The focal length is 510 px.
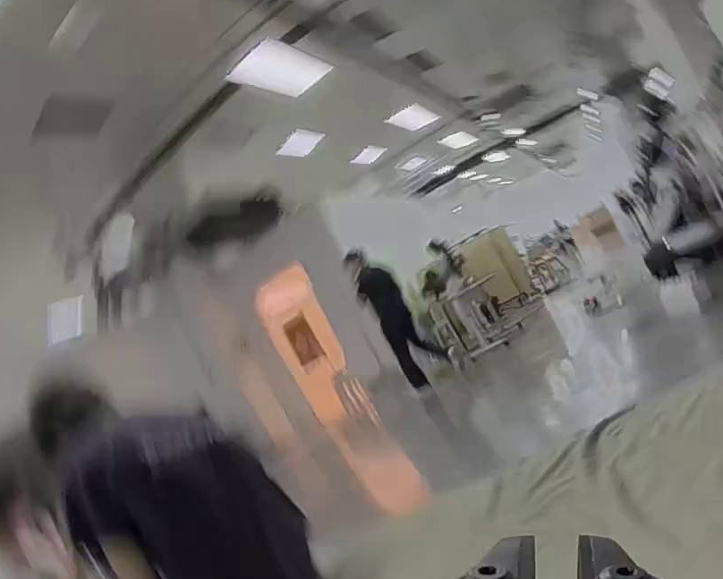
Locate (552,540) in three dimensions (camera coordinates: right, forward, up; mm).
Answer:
(242, 609, -348)

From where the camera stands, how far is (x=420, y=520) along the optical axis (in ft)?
3.377

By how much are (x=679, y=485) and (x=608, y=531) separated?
0.109 m

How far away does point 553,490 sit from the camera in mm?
737

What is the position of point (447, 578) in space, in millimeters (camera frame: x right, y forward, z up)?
(107, 719, -455)

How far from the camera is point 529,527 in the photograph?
2.252 feet

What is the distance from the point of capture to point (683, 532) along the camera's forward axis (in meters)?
0.425

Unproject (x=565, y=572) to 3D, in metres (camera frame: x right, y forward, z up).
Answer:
(0.226, 0.522, -0.349)

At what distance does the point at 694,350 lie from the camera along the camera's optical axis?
6.299 feet

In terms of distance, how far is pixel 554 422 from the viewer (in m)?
2.431

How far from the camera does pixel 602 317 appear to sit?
364.8 centimetres

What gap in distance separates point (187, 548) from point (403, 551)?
428mm

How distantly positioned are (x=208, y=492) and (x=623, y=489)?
2.220 feet

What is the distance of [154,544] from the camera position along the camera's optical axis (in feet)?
2.463

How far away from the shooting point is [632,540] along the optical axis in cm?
48.1
